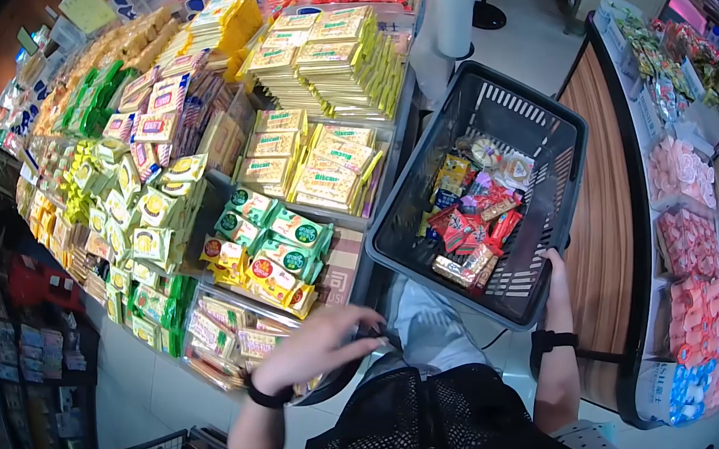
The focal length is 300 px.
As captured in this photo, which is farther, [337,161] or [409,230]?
[409,230]

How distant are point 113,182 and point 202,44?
36.3cm

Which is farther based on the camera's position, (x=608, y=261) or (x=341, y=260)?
(x=608, y=261)

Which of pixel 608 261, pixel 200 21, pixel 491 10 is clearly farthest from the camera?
pixel 491 10

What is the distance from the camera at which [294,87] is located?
1.838 ft

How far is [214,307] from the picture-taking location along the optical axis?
1.620 feet

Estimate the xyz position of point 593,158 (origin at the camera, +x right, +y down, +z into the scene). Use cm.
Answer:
(94.8, -25.3, 90.3)

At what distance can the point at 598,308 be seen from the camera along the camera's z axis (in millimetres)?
710

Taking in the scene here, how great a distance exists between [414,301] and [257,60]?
0.598 m

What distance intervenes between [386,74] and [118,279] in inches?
30.50

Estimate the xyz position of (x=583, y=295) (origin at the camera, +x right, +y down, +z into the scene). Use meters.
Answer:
(0.817, 0.276, 0.840)

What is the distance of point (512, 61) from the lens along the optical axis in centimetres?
167.2

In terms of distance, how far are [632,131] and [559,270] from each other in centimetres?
70.0

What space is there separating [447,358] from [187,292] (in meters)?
0.534

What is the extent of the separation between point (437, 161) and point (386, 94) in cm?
24.8

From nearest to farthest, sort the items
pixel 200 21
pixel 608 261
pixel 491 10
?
pixel 200 21 < pixel 608 261 < pixel 491 10

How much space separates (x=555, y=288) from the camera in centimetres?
40.5

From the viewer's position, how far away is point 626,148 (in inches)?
25.79

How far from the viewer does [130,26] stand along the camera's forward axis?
1.716ft

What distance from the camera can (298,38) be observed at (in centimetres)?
52.1

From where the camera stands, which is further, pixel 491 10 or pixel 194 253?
pixel 491 10

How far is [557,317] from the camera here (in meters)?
0.382

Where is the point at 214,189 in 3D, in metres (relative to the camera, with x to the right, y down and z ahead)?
(-0.294, -0.067, 0.552)
